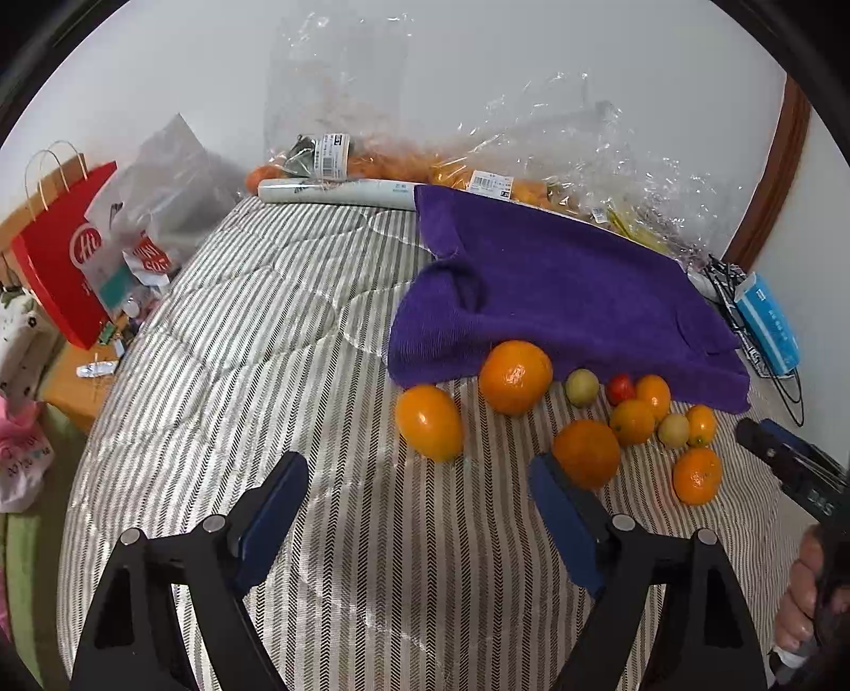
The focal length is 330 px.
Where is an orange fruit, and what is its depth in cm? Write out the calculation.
Position in the image: (515, 377)
Edges: (488, 403), (540, 348)
Size in pixels = √((540 − 488)² + (403 − 348)²) = 76 px
Real size ≈ 4.2 cm
Distance from the camera = focal length × real size / size in pixels = 330 × 4.2 / 76 = 18.2 cm
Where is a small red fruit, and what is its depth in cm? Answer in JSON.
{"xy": [621, 389], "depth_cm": 19.5}
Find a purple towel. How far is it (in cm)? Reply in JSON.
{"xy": [606, 305], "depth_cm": 27.5}
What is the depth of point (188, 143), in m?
0.27
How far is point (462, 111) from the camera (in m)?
0.33
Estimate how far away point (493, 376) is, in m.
0.17
